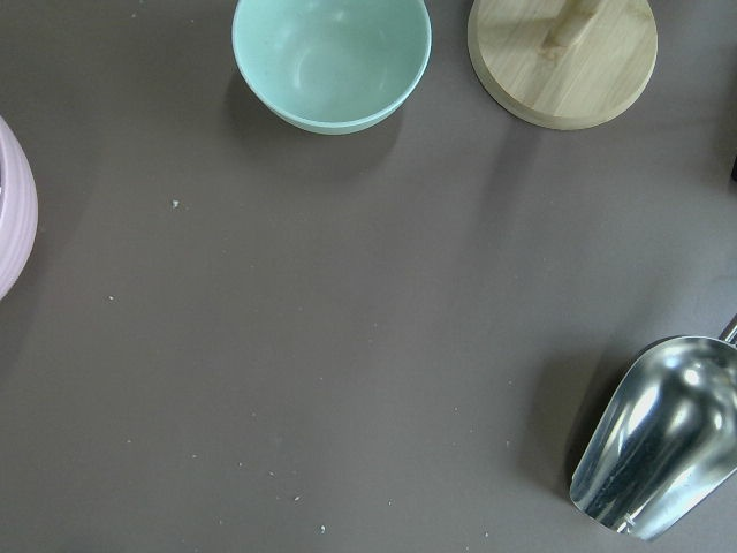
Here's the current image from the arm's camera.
Identify whichever of the spot at (8, 493) and the spot at (470, 27) lies farther from the camera. The spot at (470, 27) is the farther one.
The spot at (285, 57) — depth? About 39.9 cm from the camera.
Give the depth of the spot at (232, 516) relative to the camera. I'd say 36.5 cm.
How far back from the lens is the spot at (134, 30)? Close to 41.5 cm.
What's the z-distance of the spot at (120, 402) from the camera? Around 37.3 cm.
